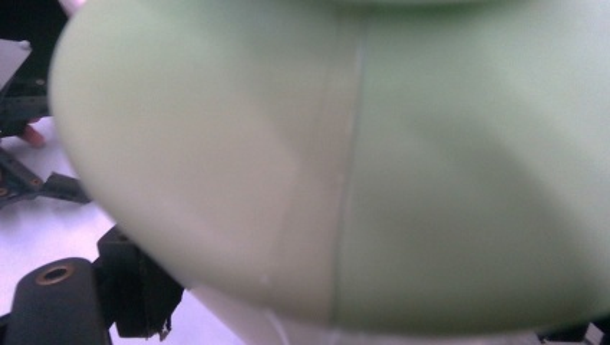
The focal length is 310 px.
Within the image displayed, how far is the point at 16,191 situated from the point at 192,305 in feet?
0.529

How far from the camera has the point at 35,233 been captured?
0.859 feet

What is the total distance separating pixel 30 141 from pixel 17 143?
29mm

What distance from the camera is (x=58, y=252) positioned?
0.254 metres

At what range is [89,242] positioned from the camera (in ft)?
0.855

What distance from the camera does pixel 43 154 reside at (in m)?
0.305

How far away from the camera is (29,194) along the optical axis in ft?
0.799

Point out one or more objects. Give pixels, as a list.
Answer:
- green bottle (346, 160)

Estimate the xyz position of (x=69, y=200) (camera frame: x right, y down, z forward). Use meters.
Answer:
(-0.202, 0.024, 0.268)

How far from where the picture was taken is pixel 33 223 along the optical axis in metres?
0.267

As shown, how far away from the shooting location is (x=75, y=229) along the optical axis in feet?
0.875

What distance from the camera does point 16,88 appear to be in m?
0.266

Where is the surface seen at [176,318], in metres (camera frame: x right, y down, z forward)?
(-0.094, 0.107, 0.228)
